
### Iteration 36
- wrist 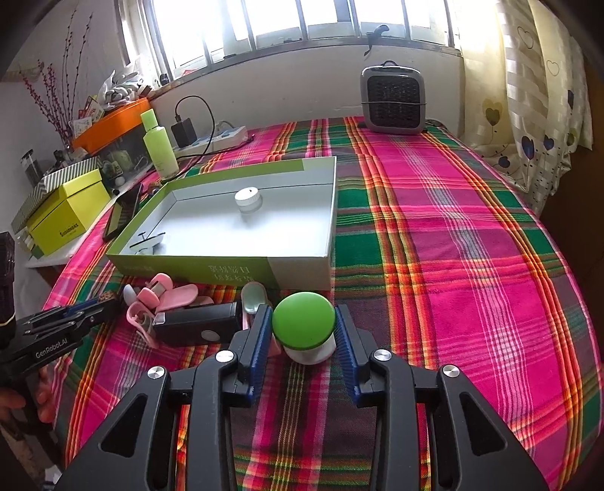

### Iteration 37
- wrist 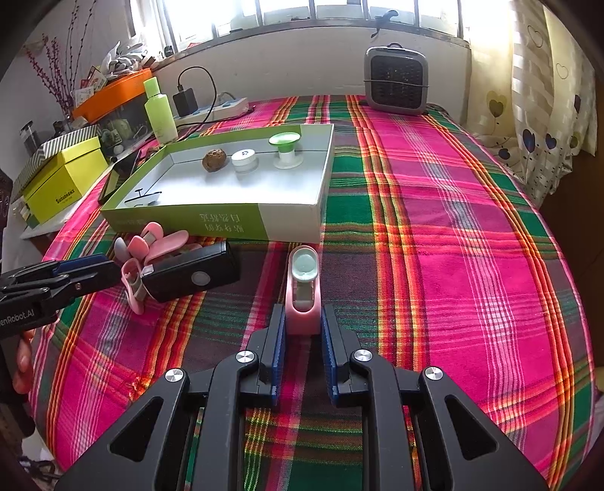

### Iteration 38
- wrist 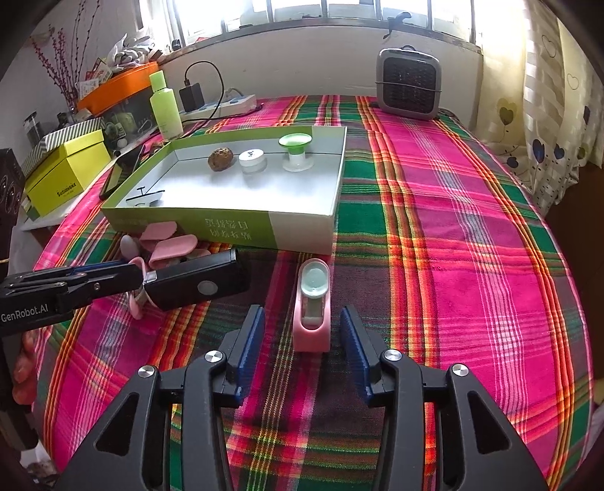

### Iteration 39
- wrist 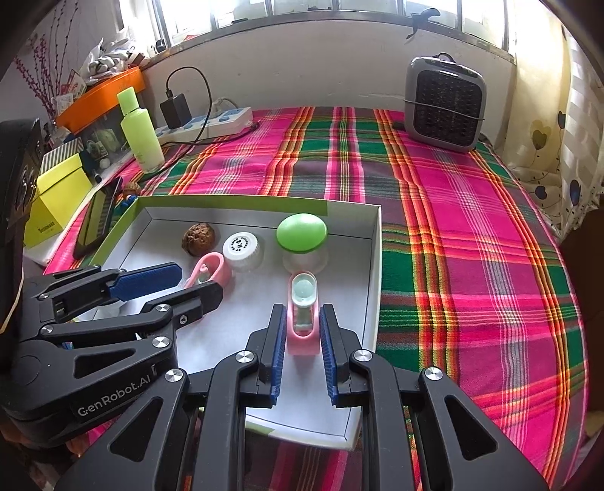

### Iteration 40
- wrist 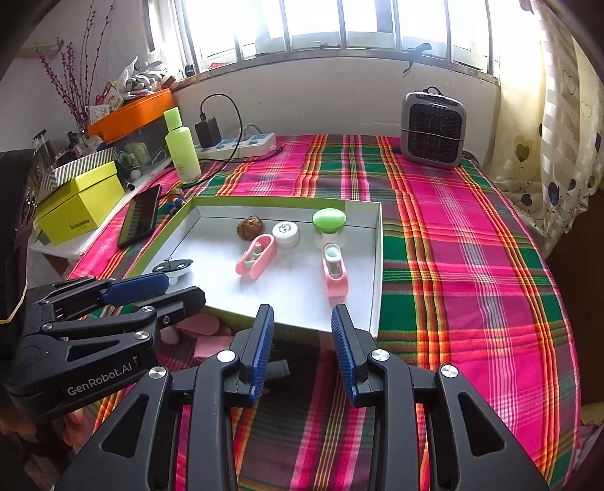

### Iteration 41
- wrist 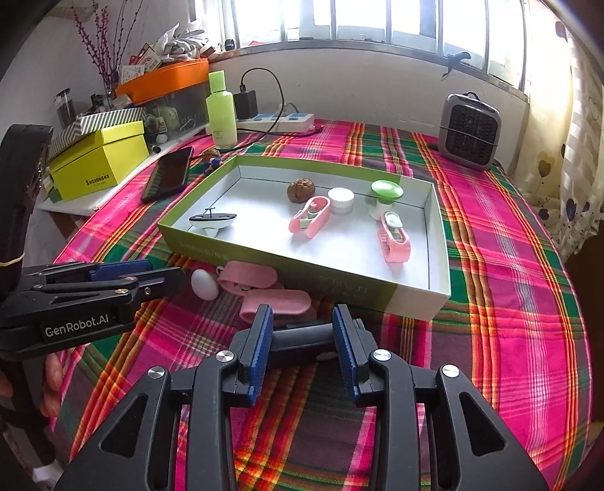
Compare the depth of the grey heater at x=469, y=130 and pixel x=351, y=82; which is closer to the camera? The grey heater at x=469, y=130.
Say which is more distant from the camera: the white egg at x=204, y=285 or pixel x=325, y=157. Pixel x=325, y=157.
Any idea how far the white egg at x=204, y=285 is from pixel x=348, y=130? ~431 millimetres.
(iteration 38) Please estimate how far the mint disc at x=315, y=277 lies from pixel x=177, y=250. ~95 millimetres.
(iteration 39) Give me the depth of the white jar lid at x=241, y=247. ~162 millimetres.
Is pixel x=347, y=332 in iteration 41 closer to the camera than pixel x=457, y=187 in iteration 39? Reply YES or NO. YES.
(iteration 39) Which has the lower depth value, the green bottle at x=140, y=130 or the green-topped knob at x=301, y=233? The green-topped knob.
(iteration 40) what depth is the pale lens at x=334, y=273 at ~194 millimetres.
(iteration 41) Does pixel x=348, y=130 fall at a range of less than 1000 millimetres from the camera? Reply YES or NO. YES.
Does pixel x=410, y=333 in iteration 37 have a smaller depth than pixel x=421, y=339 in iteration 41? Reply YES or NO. YES.
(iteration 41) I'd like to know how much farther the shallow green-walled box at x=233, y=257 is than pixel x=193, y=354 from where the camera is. ~28 millimetres.
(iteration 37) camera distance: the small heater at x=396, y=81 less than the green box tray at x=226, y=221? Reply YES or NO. NO.
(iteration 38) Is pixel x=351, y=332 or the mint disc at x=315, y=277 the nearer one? Pixel x=351, y=332.
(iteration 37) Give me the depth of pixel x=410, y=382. ~66 millimetres.
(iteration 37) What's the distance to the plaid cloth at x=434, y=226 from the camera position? ~162 millimetres.
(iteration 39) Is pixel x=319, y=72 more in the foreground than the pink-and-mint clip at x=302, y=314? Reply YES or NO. NO.
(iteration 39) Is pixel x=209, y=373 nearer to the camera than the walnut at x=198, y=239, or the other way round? Pixel x=209, y=373.
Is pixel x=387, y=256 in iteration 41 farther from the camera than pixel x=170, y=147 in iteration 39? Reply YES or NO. NO.
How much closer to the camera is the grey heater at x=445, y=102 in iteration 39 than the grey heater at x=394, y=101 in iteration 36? 104 millimetres.
